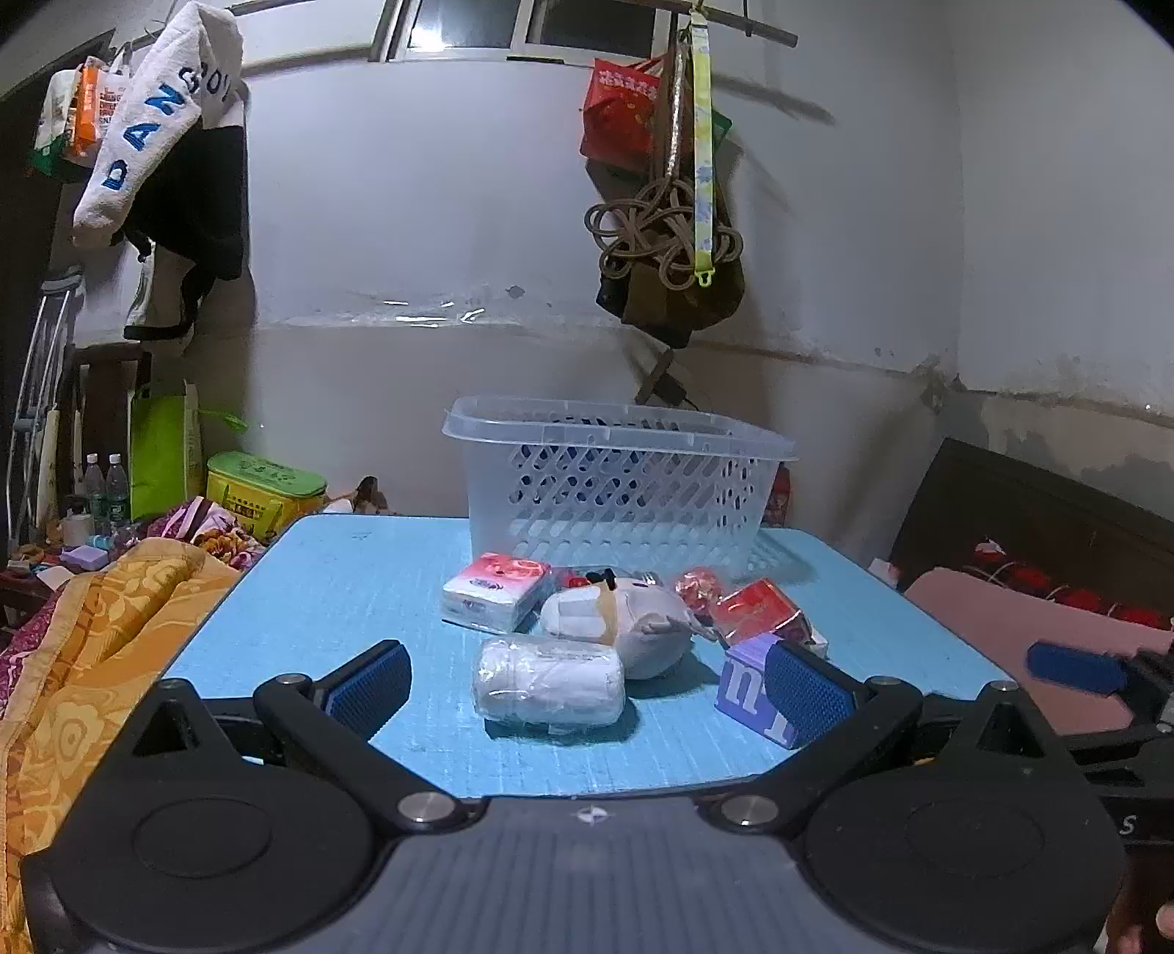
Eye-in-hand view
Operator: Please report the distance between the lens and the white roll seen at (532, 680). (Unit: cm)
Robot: About 24.3 cm
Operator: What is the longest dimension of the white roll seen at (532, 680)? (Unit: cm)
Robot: About 7.1 cm
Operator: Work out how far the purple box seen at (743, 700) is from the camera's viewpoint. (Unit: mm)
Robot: About 273 mm
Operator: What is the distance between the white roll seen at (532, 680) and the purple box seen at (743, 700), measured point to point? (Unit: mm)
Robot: About 115 mm
